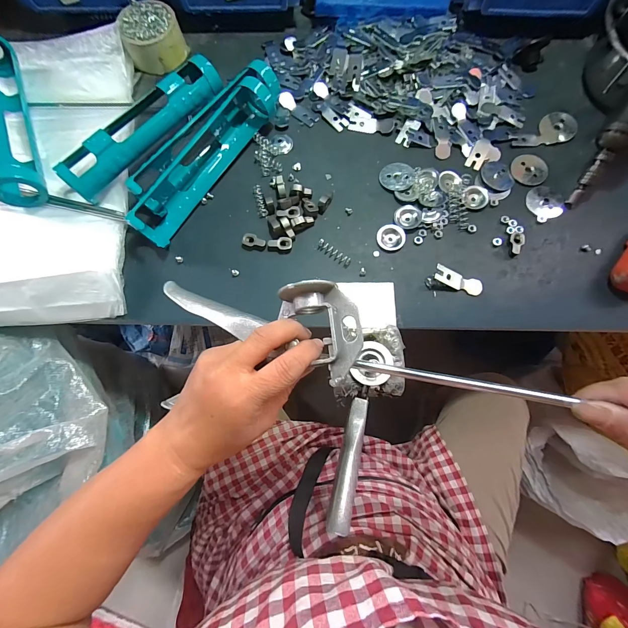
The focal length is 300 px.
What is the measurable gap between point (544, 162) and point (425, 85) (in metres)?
0.196

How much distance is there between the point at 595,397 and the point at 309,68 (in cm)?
53.4

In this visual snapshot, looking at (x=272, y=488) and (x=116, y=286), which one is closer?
(x=116, y=286)

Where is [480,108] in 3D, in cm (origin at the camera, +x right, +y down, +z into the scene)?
(23.9, -29.4, 43.3)

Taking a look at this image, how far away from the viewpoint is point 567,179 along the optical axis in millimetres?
400

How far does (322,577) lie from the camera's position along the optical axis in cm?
21.3

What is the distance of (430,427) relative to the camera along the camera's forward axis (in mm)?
525

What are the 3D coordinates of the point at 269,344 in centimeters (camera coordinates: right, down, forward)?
(-3.1, 2.1, 21.1)

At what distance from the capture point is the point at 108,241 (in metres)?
0.373

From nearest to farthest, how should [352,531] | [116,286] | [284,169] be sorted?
[352,531] < [116,286] < [284,169]

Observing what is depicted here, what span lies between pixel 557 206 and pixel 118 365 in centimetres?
76.4

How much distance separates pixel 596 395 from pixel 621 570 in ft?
3.433

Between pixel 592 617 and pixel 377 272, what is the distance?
1.053m

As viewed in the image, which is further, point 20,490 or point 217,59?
point 217,59

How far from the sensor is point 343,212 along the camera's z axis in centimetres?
40.1

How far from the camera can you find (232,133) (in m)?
0.426

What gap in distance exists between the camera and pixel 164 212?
40.1 centimetres

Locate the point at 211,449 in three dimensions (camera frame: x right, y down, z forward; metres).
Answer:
(-0.072, 0.094, 0.211)

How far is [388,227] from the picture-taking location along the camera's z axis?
392 mm

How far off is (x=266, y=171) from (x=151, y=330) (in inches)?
23.04

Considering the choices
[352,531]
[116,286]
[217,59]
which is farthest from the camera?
[217,59]

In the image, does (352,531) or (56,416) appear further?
(56,416)

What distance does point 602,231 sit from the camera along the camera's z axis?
0.383m
